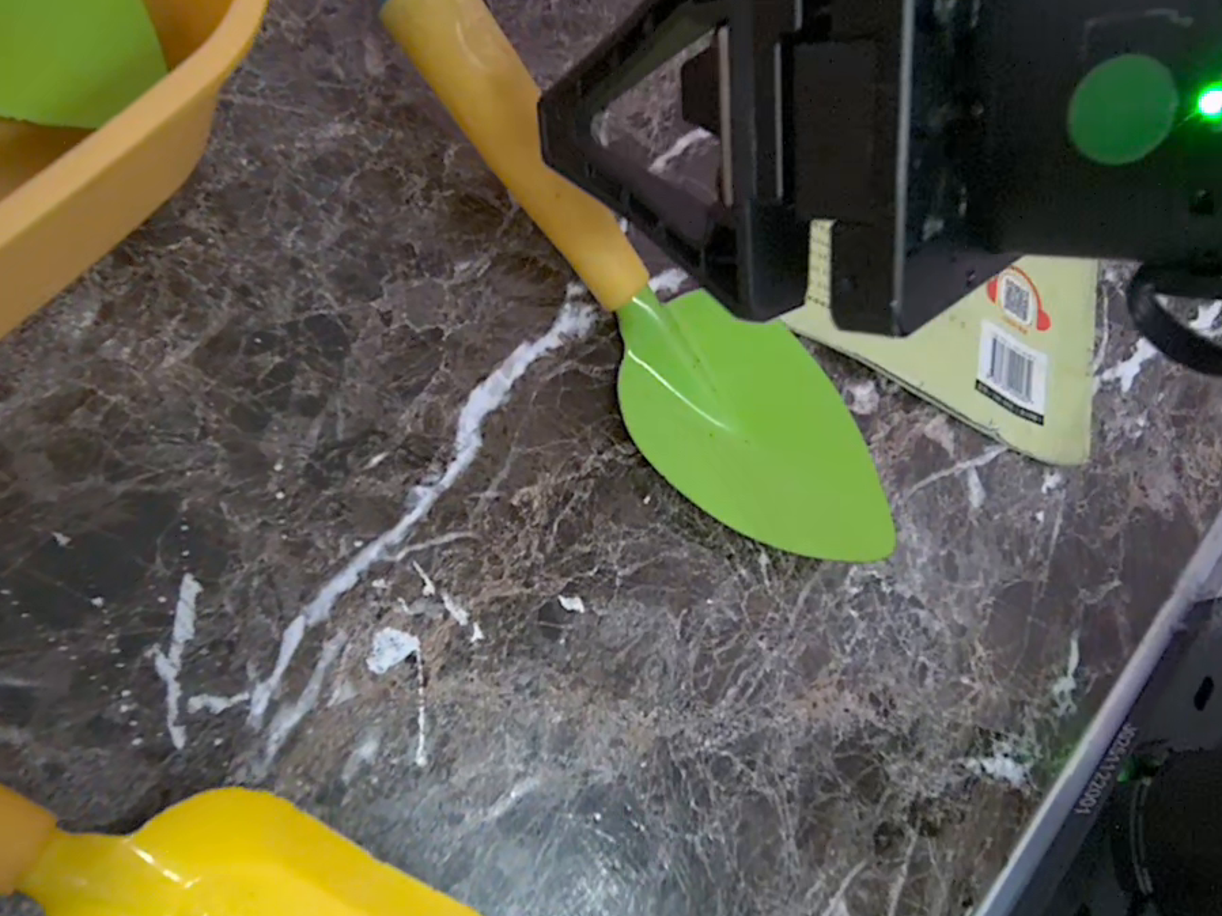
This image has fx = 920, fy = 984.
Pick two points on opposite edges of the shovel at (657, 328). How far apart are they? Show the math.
Actual span: about 20.6 cm
Edges: (380, 18), (866, 561)
Span in the image = sqrt((866 - 380)^2 + (561 - 18)^2) = 729 px
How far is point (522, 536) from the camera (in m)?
0.260
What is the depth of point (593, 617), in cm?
26.4
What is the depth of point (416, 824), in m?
0.232
